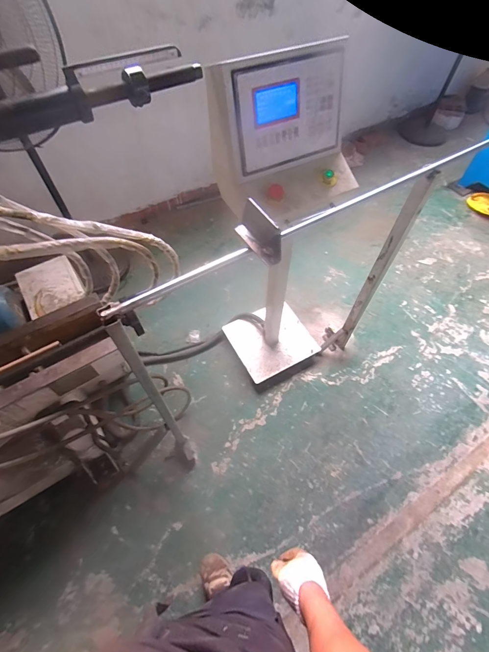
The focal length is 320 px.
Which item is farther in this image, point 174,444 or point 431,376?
point 431,376

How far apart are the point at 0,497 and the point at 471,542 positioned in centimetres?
179.7

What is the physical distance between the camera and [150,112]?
158.1 centimetres

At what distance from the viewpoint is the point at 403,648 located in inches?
43.14

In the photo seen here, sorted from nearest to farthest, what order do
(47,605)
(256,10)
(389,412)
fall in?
(47,605) → (389,412) → (256,10)

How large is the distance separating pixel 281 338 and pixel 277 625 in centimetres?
123.2

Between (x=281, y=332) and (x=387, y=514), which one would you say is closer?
(x=387, y=514)

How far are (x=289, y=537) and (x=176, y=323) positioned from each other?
1.143 meters

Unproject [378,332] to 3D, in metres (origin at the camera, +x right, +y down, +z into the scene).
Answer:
(0.739, 0.036, 1.774)

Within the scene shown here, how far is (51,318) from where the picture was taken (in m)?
1.106

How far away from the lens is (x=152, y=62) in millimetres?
657

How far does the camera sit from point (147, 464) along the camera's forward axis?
1.425 metres

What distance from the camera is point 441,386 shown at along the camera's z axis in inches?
63.02

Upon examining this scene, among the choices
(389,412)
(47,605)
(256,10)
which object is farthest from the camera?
(256,10)

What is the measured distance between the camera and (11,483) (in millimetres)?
1168

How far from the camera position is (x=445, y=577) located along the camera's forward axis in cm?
119.9

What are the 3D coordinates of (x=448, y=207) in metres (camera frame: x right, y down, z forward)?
(1.485, -0.865, 2.342)

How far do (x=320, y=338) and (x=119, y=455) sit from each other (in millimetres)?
1128

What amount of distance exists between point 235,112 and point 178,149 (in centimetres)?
127.9

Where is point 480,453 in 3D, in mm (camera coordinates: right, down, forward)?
(1057, 572, 1443)

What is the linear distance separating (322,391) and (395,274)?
93.7cm

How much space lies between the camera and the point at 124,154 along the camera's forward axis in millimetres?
1702

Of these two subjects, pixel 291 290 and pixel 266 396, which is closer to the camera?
pixel 266 396
